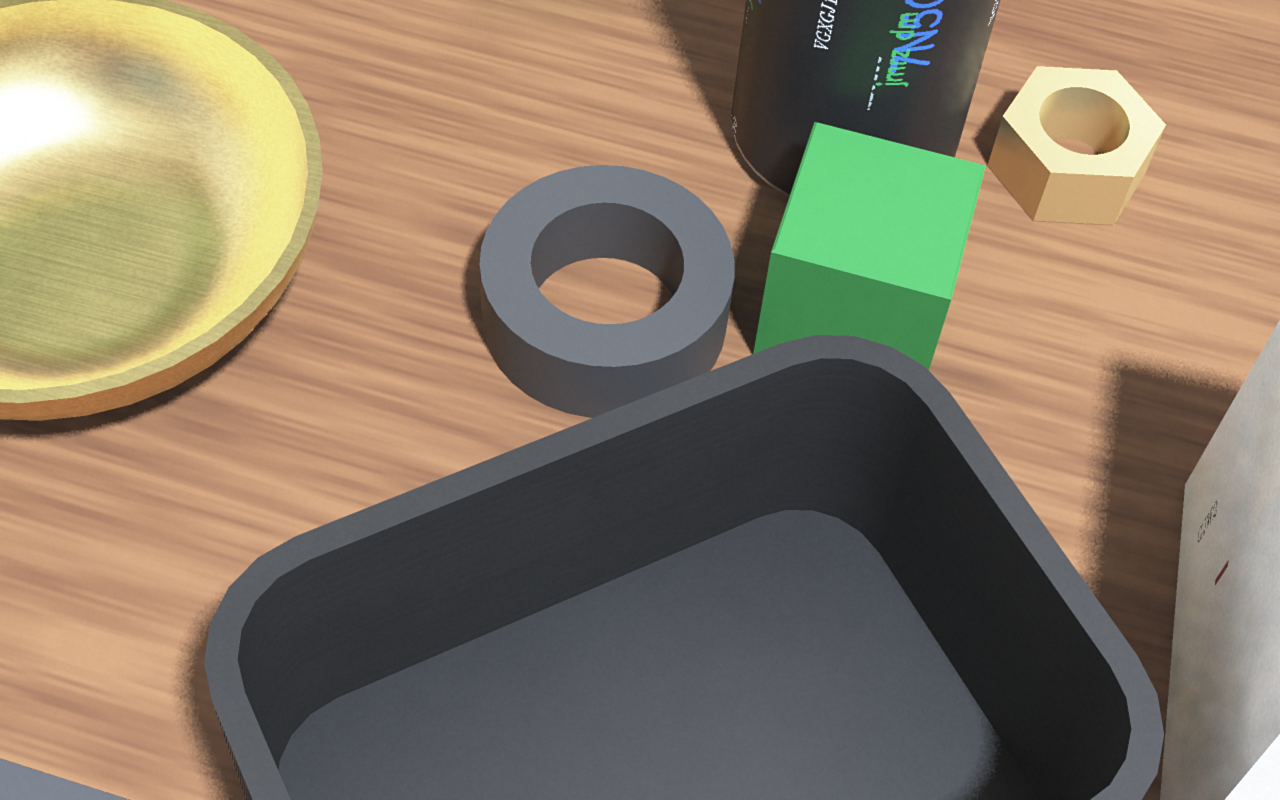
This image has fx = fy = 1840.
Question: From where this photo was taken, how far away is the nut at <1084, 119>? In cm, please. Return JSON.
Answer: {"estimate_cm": 42.8}

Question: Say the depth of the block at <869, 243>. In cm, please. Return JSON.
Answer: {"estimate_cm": 36.6}

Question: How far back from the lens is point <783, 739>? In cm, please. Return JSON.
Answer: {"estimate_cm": 34.2}

